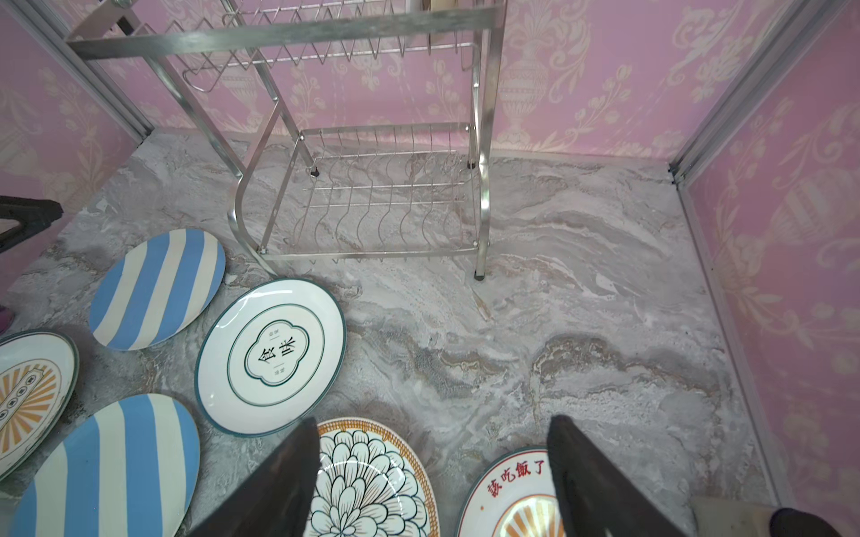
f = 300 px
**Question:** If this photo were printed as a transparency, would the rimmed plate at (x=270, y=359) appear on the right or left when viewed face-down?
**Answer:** right

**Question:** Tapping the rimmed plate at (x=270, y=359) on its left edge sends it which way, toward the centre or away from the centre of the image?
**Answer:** toward the centre

